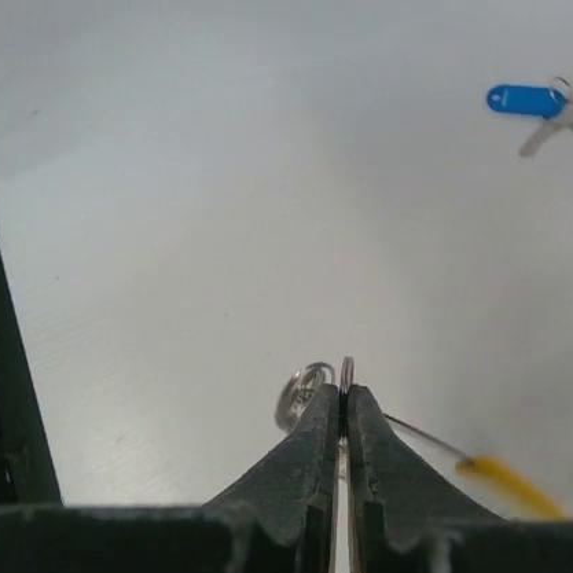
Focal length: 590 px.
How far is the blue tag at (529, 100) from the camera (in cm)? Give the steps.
Actual span ~ 4.9 cm
Endpoints: (487, 94), (564, 105)
Span in the image = sqrt((564 - 487)**2 + (105 - 94)**2) = 78 px
Depth = focal length * actual span / span in the image = 590 * 4.9 / 78 = 37.1 cm
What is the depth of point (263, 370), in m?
0.335
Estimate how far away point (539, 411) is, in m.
0.307
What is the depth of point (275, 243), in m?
0.363
